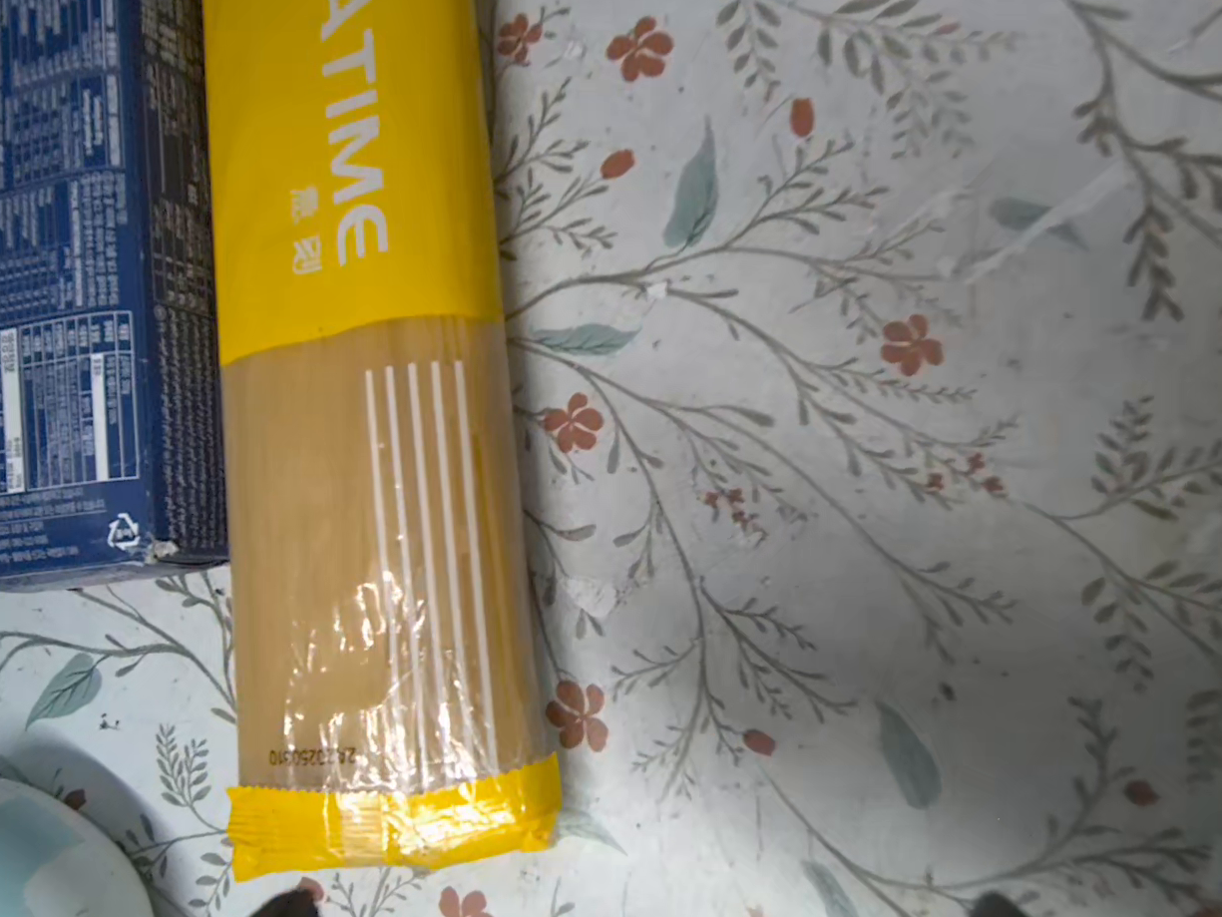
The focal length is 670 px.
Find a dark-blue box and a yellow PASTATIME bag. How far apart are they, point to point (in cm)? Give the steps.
Dark-blue box: pixel (73, 152), depth: about 17.9 cm
Yellow PASTATIME bag: pixel (392, 750), depth: about 16.3 cm
Difference in the image plane: about 17.2 cm
Depth difference = 17.9 - 16.3 = 1.6 cm
Straight-line distance = sqrt(difference in the image plane^2 + depth difference^2) = sqrt(17.2^2 + 1.6^2) = 17.3 cm
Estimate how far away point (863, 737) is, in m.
0.17
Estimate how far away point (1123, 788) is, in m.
0.15
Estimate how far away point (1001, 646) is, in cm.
16.0
